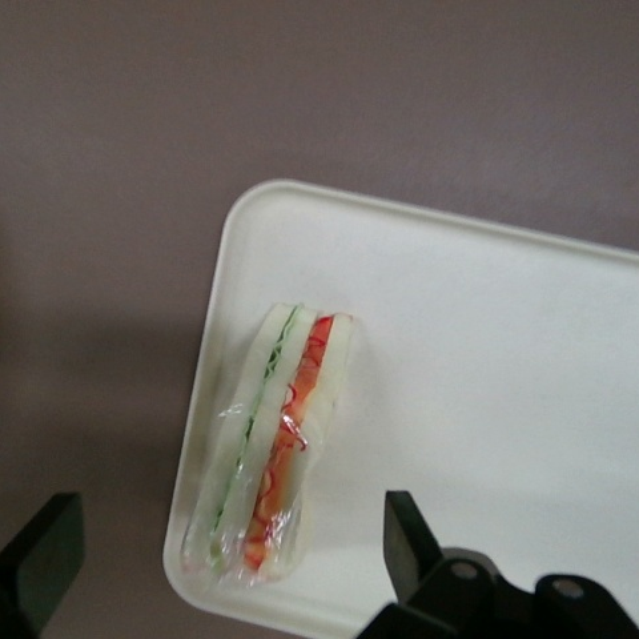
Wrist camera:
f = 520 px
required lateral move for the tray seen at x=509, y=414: Right.
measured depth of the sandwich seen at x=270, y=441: 271 mm.
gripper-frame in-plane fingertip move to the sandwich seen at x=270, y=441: Left 2 mm / down 26 mm.
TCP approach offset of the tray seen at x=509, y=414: 136 mm.
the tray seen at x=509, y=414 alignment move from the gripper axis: Right 136 mm / down 23 mm.
